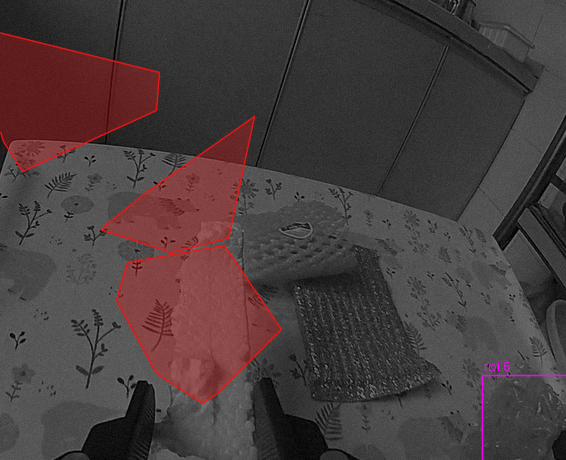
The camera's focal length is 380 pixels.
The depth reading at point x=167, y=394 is 157 mm.
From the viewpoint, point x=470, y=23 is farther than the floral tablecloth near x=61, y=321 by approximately 917 mm.
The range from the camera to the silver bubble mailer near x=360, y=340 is 221 mm.
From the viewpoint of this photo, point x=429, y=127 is 1035 mm away.
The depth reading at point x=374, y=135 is 1027 mm.
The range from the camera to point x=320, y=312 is 224 mm.
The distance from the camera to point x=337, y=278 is 256 mm.
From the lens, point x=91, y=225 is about 225 mm away.
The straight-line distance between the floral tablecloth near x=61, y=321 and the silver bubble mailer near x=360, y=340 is 170 mm.
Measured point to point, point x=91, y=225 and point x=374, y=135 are 927 mm apart.
